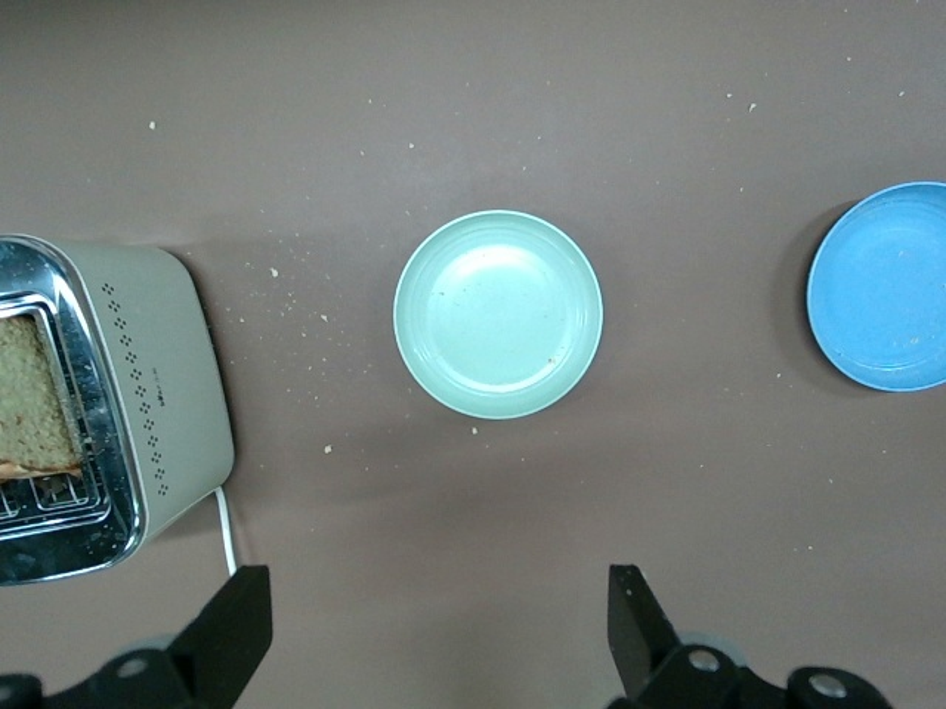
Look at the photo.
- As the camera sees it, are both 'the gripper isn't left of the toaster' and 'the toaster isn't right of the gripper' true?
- yes
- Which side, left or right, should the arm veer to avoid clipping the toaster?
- right
